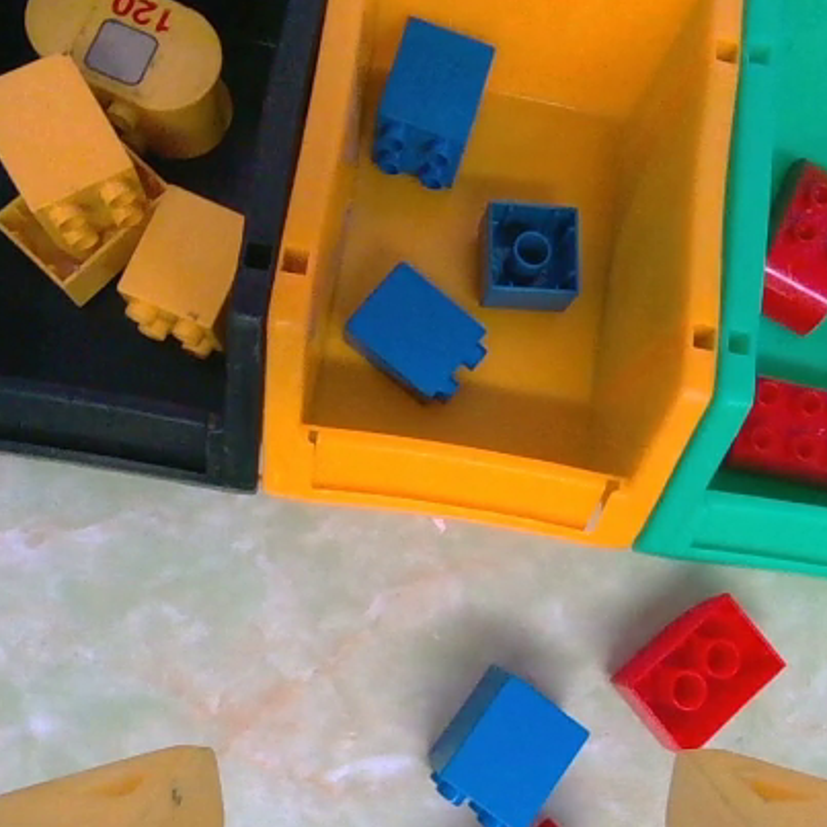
camera-to-lone blue brick at (507, 752) distance:
24.9 cm
the square red brick at (700, 667) width across:
5.0 cm
farther one between the black bin at (48, 415) and the square red brick at (700, 667):
the square red brick
the green bin at (805, 536) camera distance:
26.0 cm
the orange bin at (456, 477) depth from viewpoint:
24.6 cm
